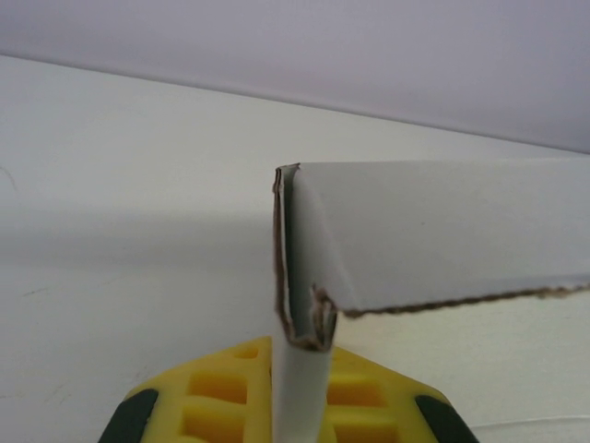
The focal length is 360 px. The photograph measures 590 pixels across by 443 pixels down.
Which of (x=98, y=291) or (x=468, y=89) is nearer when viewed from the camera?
(x=98, y=291)

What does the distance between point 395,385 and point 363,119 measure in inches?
20.48

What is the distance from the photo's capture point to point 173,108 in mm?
447

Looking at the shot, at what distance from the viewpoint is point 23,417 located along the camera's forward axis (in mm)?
203

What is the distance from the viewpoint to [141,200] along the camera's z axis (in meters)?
0.333

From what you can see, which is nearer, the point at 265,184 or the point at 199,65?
the point at 265,184

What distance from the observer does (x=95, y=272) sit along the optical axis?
0.896 feet

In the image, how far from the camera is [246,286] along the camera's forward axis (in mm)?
298

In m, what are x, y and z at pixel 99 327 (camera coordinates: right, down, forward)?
(-0.133, 0.072, 0.247)

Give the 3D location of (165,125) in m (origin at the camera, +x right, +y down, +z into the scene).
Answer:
(-0.147, -0.112, 0.419)

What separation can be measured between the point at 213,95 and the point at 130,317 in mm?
335

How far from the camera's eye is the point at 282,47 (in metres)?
0.489

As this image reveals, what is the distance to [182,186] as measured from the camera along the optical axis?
358 mm

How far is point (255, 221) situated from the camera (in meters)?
0.351

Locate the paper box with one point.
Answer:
(434,231)

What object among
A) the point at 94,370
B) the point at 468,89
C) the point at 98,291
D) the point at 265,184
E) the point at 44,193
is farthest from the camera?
the point at 468,89

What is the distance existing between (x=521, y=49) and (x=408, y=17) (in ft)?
0.597

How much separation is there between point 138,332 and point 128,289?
0.120ft
